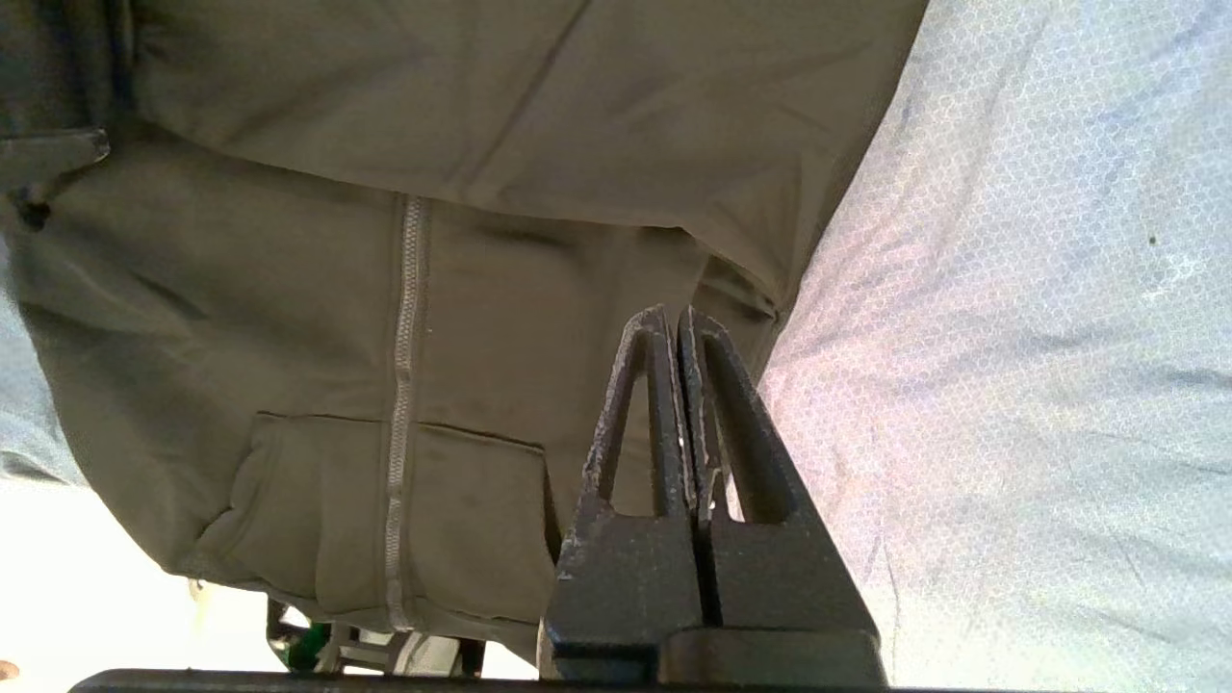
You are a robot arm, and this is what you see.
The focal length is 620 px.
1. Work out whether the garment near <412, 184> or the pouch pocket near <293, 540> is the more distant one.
Of the garment near <412, 184> and the pouch pocket near <293, 540>, the camera is farther from the pouch pocket.
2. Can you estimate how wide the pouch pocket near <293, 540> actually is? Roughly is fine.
In reality, the pouch pocket near <293, 540> is 10 centimetres wide.
